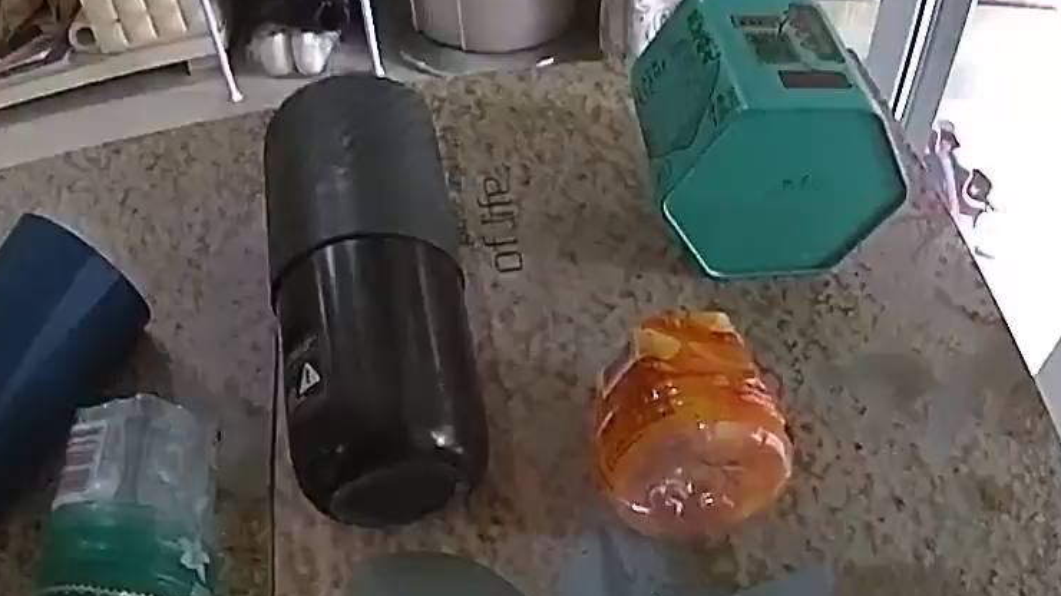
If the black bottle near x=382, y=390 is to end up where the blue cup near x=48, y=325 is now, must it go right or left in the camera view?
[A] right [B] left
B

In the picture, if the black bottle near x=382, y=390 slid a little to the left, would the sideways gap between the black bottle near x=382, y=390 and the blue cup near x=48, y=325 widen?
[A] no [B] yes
A

